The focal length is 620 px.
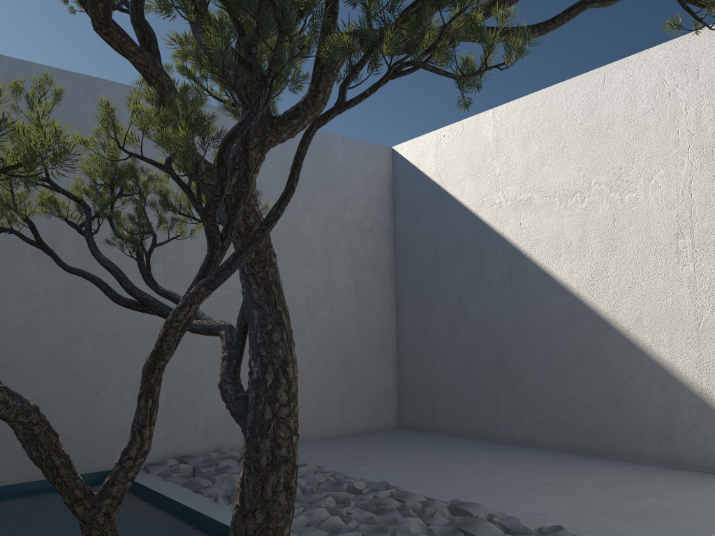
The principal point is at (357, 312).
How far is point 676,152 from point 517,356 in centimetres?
184

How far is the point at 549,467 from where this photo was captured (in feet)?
13.3

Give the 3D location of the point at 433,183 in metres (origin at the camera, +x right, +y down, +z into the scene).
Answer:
(0.69, -1.18, 5.65)

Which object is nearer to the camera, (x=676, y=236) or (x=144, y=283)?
(x=676, y=236)

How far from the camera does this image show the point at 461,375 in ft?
17.6

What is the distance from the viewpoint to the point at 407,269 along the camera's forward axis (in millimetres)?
5900

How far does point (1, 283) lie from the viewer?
3921 mm

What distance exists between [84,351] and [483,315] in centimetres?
308

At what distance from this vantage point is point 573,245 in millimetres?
4525

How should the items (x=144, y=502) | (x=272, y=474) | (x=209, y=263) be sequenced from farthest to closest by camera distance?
(x=144, y=502) → (x=272, y=474) → (x=209, y=263)

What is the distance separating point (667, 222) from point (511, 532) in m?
2.42

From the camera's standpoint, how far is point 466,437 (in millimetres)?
5313

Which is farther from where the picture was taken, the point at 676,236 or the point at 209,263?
the point at 676,236

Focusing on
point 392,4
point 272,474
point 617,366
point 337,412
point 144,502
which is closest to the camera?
point 392,4

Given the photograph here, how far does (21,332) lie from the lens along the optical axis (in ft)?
13.1

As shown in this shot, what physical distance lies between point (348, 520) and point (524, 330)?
8.19ft

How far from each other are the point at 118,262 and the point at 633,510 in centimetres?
359

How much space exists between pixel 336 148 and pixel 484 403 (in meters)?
2.63

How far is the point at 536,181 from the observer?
4779 mm

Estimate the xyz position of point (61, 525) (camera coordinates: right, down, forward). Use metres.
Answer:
(-1.52, 1.09, 3.16)

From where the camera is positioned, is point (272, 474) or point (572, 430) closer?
point (272, 474)

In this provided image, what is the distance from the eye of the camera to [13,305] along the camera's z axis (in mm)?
3958

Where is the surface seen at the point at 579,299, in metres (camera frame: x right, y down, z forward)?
(1.61, -0.10, 4.49)
